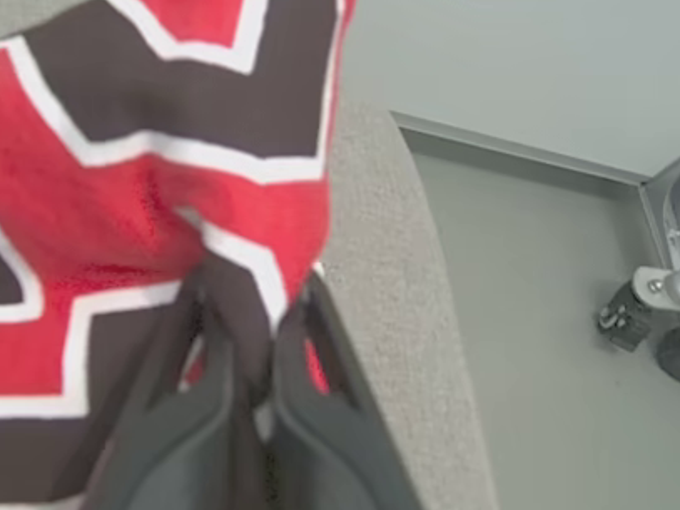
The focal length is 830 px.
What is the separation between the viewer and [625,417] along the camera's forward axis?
0.802 meters

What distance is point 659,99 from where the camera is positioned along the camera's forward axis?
853 mm

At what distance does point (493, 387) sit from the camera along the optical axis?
0.751m

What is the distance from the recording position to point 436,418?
1.076 ft

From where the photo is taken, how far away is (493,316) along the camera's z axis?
793 millimetres

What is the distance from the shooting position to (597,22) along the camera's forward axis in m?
0.755

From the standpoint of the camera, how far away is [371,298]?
338 millimetres

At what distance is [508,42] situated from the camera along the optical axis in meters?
0.766
